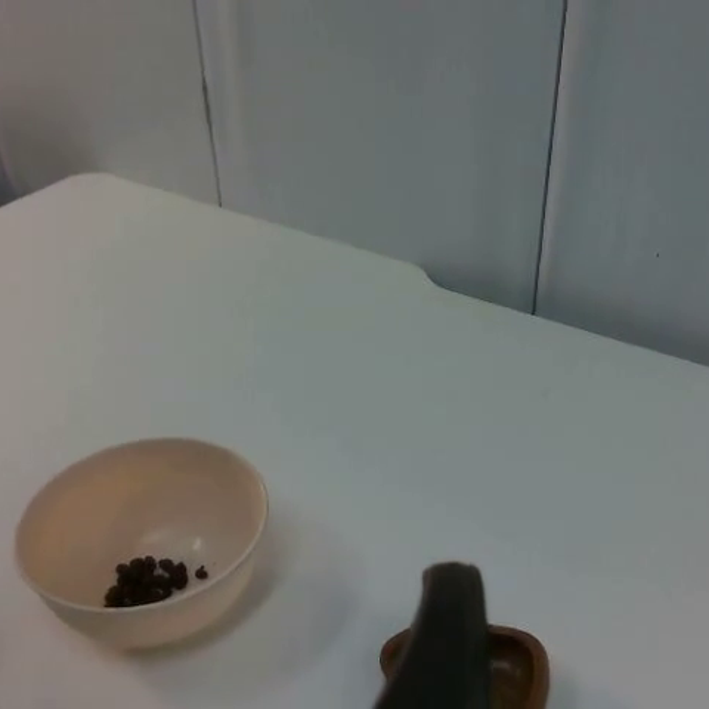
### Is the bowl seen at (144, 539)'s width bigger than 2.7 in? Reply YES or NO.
YES

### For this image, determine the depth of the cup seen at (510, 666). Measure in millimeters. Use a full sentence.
Relative to the camera, the cup seen at (510, 666) sits at a depth of 511 mm.

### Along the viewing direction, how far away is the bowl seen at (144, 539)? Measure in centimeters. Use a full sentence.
Seen from the camera, the bowl seen at (144, 539) lies at a depth of 59.9 cm.

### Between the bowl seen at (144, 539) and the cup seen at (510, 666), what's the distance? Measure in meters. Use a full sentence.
As the crow flies, the bowl seen at (144, 539) to the cup seen at (510, 666) is 0.254 m.

